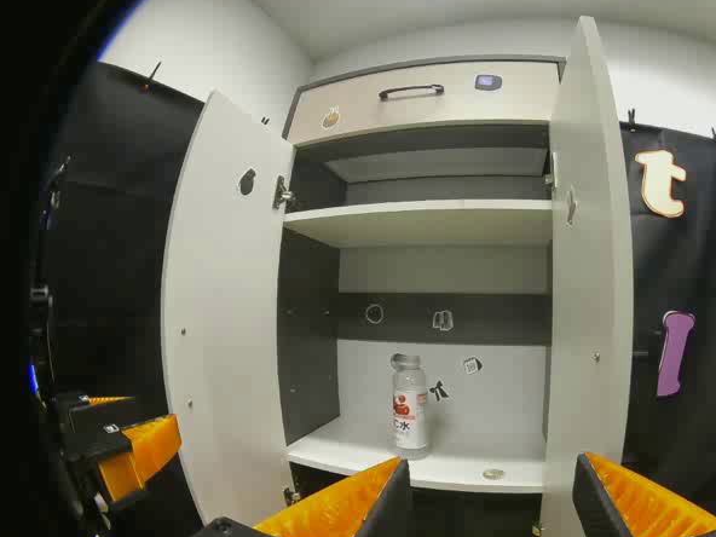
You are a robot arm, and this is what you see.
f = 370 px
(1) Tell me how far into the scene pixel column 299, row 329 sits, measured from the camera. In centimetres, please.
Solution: Roughly 70.2cm.
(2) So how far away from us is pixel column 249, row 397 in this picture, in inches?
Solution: Roughly 21.1in.
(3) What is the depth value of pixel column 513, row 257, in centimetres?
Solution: Roughly 72.6cm.
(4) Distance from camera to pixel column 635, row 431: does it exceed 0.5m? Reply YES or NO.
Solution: YES.
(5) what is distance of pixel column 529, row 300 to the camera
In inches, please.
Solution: Roughly 27.4in.
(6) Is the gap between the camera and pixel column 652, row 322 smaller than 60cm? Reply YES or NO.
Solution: NO.
